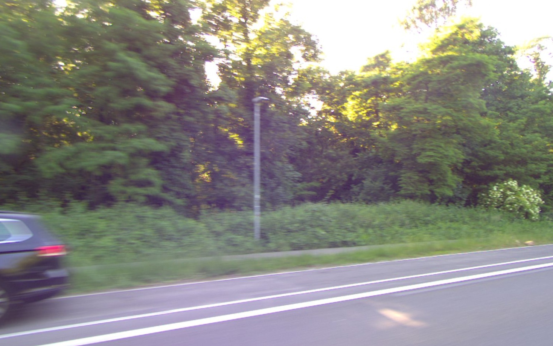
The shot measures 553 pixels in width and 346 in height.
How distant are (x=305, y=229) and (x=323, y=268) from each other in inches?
226

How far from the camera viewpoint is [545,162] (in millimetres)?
32446

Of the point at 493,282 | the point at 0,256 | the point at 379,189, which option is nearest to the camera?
the point at 0,256

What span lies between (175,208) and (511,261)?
41.3ft

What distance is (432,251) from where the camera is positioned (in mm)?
12554

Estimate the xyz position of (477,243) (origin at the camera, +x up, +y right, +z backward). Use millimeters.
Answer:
(-2581, 7580, -14563)

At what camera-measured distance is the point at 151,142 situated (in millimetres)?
13496

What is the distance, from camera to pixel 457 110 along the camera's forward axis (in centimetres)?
2083

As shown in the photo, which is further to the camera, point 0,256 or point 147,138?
point 147,138

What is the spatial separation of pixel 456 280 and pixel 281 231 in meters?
7.61

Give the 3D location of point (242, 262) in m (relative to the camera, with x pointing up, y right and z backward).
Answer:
(-2.08, -0.82, -8.85)

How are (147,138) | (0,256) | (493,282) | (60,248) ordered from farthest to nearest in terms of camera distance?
(147,138), (493,282), (60,248), (0,256)

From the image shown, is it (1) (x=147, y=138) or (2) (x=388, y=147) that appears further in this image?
(2) (x=388, y=147)

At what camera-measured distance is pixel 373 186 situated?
2539 cm

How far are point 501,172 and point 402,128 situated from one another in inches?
350

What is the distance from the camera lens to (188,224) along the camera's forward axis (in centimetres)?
1308

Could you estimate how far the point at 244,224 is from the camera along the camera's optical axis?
1441 centimetres

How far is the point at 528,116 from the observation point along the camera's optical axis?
28.8m

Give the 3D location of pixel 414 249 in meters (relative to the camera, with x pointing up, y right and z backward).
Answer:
(-2.44, 4.53, -12.51)

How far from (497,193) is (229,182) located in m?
19.8

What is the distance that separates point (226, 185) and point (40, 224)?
11660 mm

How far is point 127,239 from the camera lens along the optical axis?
11.2 meters

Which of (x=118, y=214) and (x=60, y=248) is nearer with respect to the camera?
(x=60, y=248)
